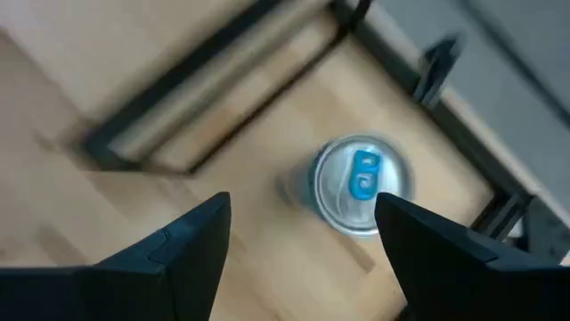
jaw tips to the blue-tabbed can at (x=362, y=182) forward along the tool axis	3.4 cm
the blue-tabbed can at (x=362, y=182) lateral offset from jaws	right by 2.8 cm
